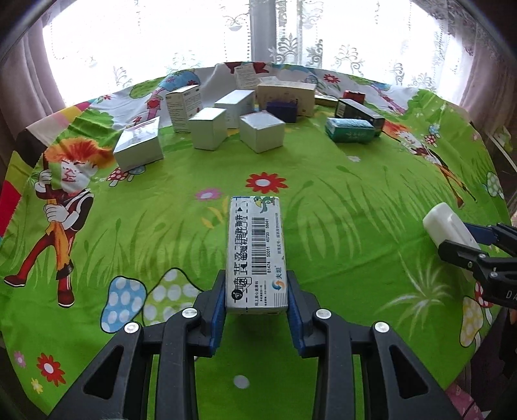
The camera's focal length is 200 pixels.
Q: In the image, is the barcode-printed box seen at (255,266) down or up with respect to the dark blue box seen at (286,111)?
a) up
b) down
A: b
Q: To get to the barcode-printed box seen at (255,266) in this view, which way must the green cartoon cloth seen at (144,238) slide, left or right?
a) right
b) left
A: a
Q: Is a gripper opening of 0.77 inches too small to fit around the barcode-printed box seen at (255,266)?
a) Yes
b) No
A: a
